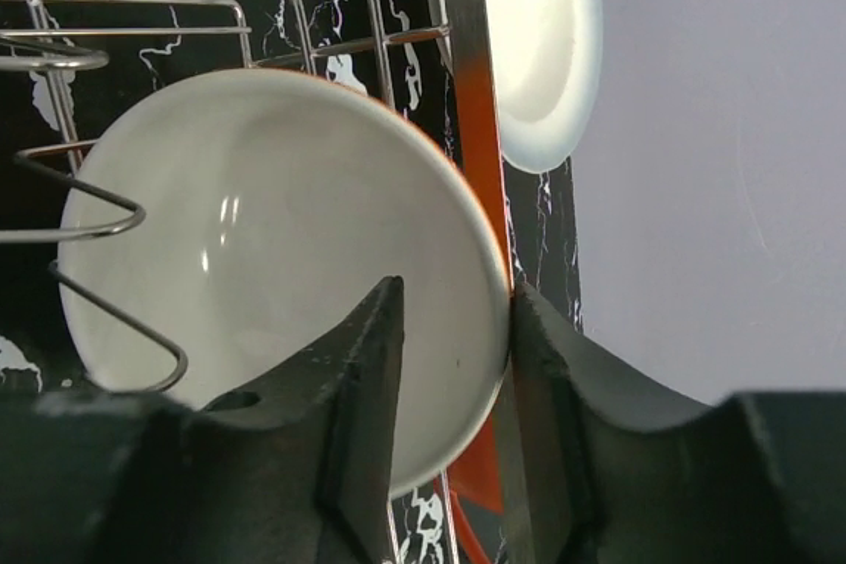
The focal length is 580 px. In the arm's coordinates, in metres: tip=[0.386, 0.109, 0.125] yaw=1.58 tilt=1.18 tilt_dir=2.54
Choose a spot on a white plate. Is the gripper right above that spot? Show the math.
White plate: at (288, 192)
Spot straight below the gripper: (455, 296)
Gap right in the picture ≈ -0.019 m
Gap up in the picture ≈ 0.027 m
Picture right, in the arm's axes = (cos(yaw), sin(yaw)) = (cos(1.58), sin(1.58)) = (-0.009, 1.000)
Picture up, in the arm's axes = (-sin(yaw), cos(yaw)) = (-1.000, -0.009)
Move = gap right × picture right + gap up × picture up = -0.019 × (-0.009, 1.000) + 0.027 × (-1.000, -0.009) = (-0.027, -0.019) m
New position = tip + move = (0.386, 0.109) + (-0.027, -0.019) = (0.359, 0.090) m
Distance to move = √((-0.027)² + (-0.019)²) = 0.033 m
Lined up (within 0.02 m)? 0.033 ≥ 0.02, so no
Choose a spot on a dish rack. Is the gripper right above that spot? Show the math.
Dish rack: at (42, 49)
Spot straight below the gripper: (455, 296)
Gap right in the picture ≈ -0.055 m
Gap up in the picture ≈ 0.071 m
Picture right, in the arm's axes = (cos(yaw), sin(yaw)) = (cos(1.58), sin(1.58)) = (-0.009, 1.000)
Picture up, in the arm's axes = (-sin(yaw), cos(yaw)) = (-1.000, -0.009)
Move = gap right × picture right + gap up × picture up = -0.055 × (-0.009, 1.000) + 0.071 × (-1.000, -0.009) = (-0.071, -0.056) m
New position = tip + move = (0.386, 0.109) + (-0.071, -0.056) = (0.315, 0.053) m
Distance to move = √((-0.071)² + (-0.056)²) = 0.090 m
Lined up (within 0.02 m)? 0.090 ≥ 0.02, so no
